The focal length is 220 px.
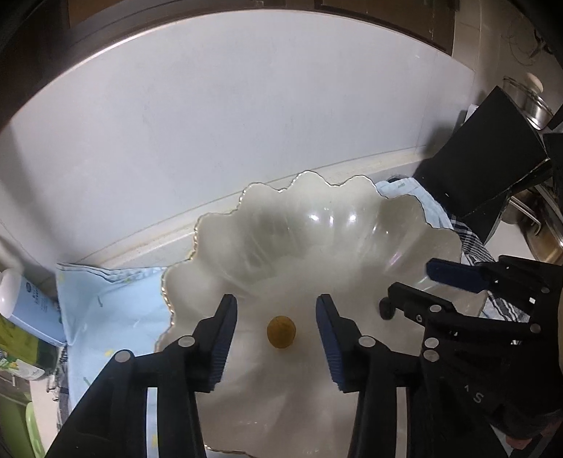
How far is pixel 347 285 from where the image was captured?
0.720ft

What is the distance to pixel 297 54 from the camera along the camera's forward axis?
156mm

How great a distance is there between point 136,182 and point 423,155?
17.17 inches

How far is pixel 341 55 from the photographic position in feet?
0.55

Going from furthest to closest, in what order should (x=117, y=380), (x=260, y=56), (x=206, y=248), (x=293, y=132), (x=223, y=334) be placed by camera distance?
(x=293, y=132)
(x=206, y=248)
(x=260, y=56)
(x=223, y=334)
(x=117, y=380)

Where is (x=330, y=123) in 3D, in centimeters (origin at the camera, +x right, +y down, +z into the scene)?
(5.6, -11.9, 22.8)

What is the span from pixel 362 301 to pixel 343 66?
9.47 inches

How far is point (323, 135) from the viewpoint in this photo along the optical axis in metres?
0.24

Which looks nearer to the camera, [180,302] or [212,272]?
[180,302]

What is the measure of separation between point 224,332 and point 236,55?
0.19 m

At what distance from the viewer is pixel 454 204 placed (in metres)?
0.27

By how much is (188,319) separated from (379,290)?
0.607ft

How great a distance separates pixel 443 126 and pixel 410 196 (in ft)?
0.85

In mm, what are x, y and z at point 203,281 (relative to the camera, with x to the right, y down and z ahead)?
(-69, 46, 187)

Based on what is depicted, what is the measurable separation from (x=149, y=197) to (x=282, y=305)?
0.17 m

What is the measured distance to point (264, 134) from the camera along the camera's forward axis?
20.5 centimetres

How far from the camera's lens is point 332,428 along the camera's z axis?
123 millimetres

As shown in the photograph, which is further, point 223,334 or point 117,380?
point 223,334

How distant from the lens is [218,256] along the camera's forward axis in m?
0.20

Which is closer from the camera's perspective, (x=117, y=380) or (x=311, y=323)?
(x=117, y=380)

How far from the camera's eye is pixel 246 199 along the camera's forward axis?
0.22m

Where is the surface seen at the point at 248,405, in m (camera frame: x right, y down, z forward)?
(-0.025, 0.136, 0.132)

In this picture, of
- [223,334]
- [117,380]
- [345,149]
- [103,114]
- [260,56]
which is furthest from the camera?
[345,149]
